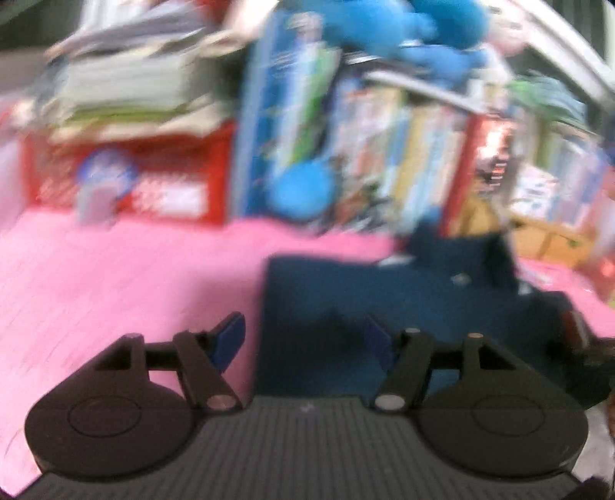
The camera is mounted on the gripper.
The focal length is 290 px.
Along the camera's viewing axis, the spot at pixel x=311, y=75 is 30 cm out.
The distance of the spot at pixel x=276, y=175 from the spot at pixel x=252, y=102 is about 10 cm.
Measured in 3D, the distance from the spot at pixel x=311, y=75 to the spot at pixel x=299, y=172 is 12 cm.
Of the spot at pixel x=130, y=74 and the spot at pixel x=276, y=175, the shallower in depth is the spot at pixel x=130, y=74.
Along the camera's viewing axis, the spot at pixel x=299, y=172 is 32 cm out.
The camera sees the spot at pixel x=277, y=145 at a depth of 34 cm.
The range from the camera to the spot at pixel x=292, y=164 is 33 cm.
Judging by eye, the spot at pixel x=252, y=102 is 30 cm from the camera.
